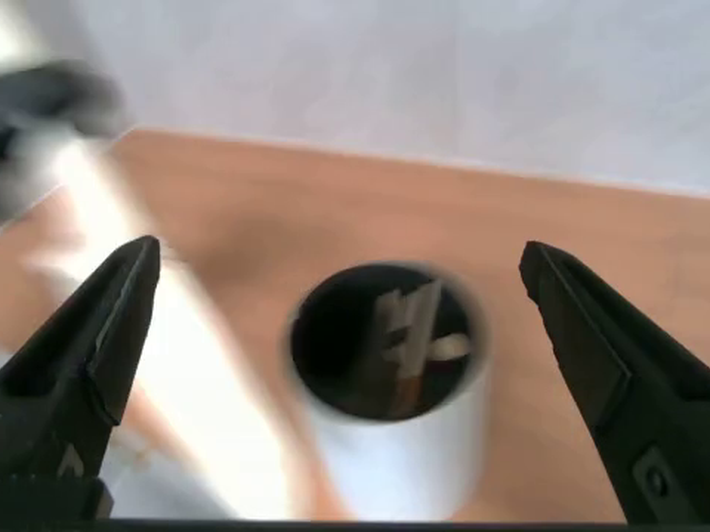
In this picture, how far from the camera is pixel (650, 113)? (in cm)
Along the camera's viewing axis, pixel (650, 113) is 62.6 centimetres out.
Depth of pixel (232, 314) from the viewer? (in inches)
Pixel (232, 314) appears at a camera distance of 27.3 inches.
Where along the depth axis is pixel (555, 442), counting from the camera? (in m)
Pixel (555, 442) lies at roughly 0.492 metres from the camera.
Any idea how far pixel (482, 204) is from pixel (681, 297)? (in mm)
Taking depth into account, pixel (482, 204) and pixel (681, 297) are 279 millimetres apart.
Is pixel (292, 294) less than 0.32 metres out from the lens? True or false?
False
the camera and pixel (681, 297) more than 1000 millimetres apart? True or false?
False
